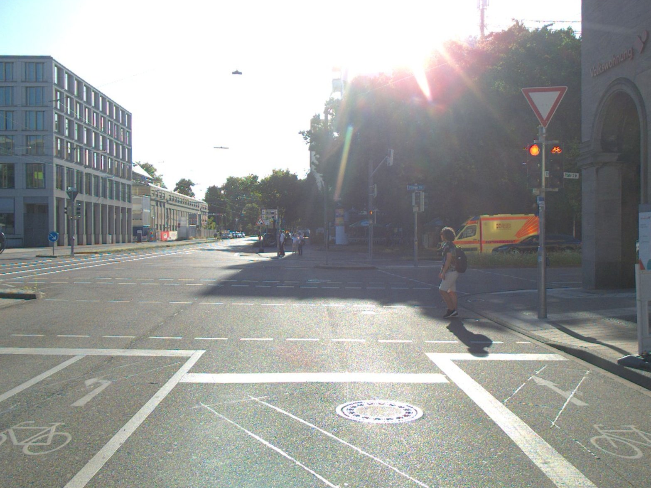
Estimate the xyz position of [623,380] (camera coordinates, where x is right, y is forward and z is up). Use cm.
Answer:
(330, 742, -144)

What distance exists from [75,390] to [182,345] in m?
2.84

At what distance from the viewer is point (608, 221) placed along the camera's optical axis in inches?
697

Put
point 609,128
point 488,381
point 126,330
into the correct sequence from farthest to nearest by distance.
point 609,128 → point 126,330 → point 488,381

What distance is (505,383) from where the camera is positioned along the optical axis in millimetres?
7342

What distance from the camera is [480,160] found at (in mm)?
46066

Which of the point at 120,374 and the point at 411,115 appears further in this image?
the point at 411,115

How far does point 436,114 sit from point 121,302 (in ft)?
116

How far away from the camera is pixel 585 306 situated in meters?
13.8

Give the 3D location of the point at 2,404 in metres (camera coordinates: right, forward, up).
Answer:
(-2.97, 6.18, -1.41)

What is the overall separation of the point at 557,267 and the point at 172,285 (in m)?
16.3

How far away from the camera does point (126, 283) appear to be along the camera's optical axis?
2109 cm

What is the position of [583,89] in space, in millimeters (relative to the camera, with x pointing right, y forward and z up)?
(7064, 18381, 4050)

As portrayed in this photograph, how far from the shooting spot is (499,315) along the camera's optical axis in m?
13.7

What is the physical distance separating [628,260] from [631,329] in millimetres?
7962

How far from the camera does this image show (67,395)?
21.5 ft

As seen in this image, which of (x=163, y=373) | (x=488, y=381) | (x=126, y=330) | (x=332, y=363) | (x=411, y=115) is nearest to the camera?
(x=488, y=381)

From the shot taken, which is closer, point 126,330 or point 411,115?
point 126,330

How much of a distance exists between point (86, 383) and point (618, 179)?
1510cm

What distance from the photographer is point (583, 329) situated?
11014 mm

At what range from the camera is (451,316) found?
44.1 feet

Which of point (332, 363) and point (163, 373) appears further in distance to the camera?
point (332, 363)

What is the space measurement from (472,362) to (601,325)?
12.9 ft
